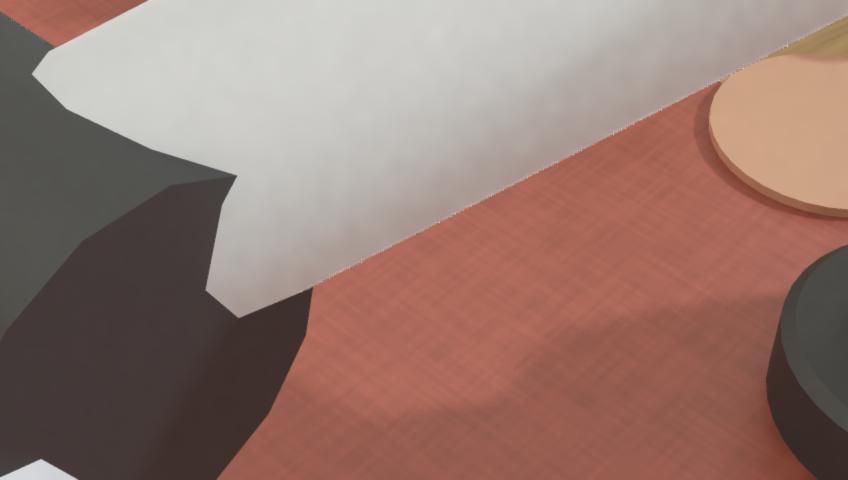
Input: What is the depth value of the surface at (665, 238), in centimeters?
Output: 53.6 centimeters
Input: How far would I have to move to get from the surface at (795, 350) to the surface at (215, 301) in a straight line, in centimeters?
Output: 25.0 centimeters
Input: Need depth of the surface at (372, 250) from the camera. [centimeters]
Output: 25.8 centimeters
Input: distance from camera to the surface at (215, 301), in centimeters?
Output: 25.1 centimeters
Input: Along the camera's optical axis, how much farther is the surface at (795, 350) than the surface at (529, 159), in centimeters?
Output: 19.8 centimeters
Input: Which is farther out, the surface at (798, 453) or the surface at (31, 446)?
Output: The surface at (798, 453)
